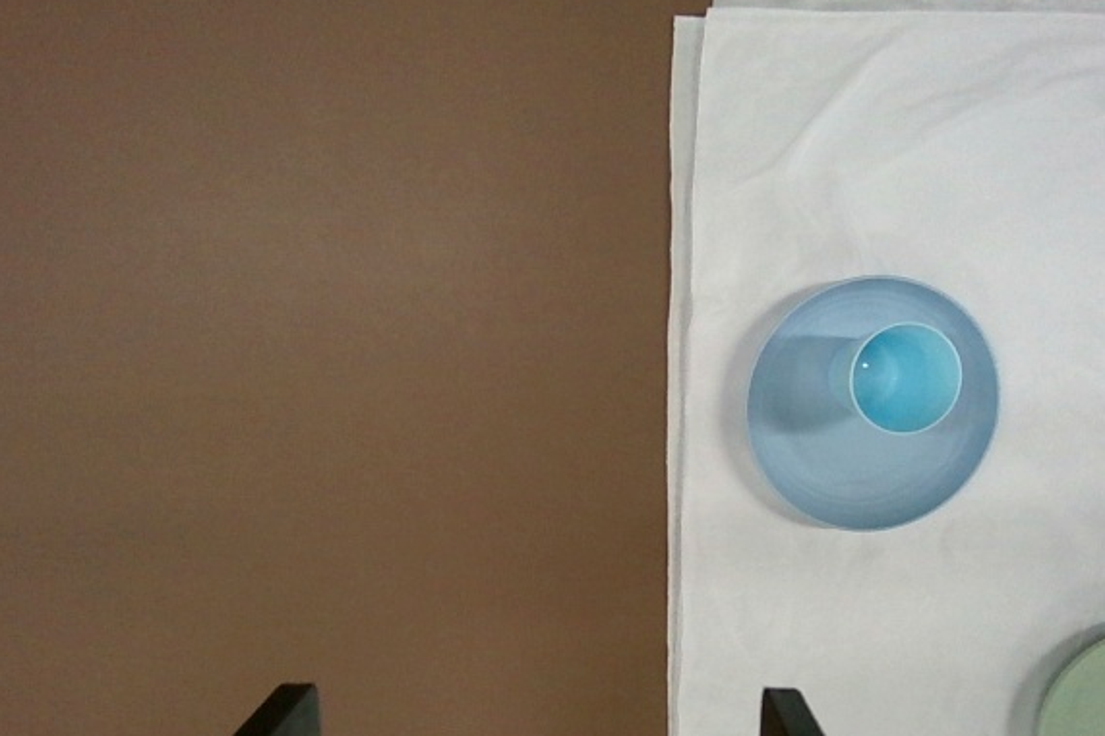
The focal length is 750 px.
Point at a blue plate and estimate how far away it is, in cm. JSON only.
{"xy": [858, 477], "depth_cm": 60.3}
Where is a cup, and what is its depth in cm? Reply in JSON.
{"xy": [896, 376], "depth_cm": 57.3}
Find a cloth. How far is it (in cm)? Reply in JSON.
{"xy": [999, 153], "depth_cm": 57.0}
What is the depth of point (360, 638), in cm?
62.7
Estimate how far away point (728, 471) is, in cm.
60.8
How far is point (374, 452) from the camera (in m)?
0.603
